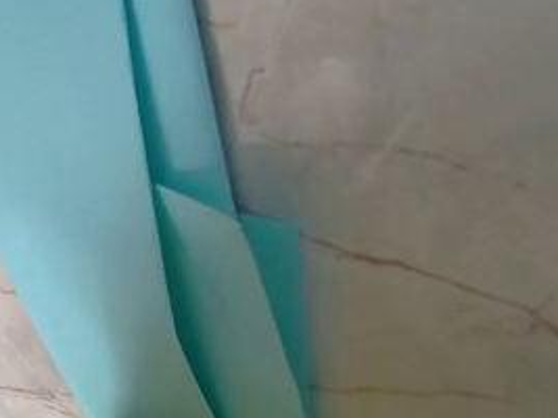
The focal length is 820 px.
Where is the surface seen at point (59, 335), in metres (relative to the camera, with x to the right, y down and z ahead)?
(-0.025, 0.014, 0.090)

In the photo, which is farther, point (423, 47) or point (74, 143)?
point (74, 143)

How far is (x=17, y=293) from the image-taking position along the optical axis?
94mm

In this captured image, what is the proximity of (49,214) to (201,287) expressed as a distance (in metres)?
0.020

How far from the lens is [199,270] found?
71 mm

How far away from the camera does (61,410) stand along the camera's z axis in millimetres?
102

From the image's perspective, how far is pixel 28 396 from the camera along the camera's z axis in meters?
0.106

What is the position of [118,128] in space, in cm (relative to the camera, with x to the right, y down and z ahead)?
(-1.4, -0.7, 7.1)

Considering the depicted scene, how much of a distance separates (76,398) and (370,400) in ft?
0.131

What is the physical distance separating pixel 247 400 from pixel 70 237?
24 mm

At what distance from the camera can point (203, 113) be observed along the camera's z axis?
0.216ft

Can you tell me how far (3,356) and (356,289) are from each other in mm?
60

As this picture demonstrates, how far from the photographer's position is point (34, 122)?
0.078 m

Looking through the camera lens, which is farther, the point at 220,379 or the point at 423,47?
the point at 220,379

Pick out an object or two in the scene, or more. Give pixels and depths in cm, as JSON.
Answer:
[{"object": "paper", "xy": [28, 101], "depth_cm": 7.8}]

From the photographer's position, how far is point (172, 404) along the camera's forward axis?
8.1 cm

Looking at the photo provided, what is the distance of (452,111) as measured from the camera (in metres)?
0.055
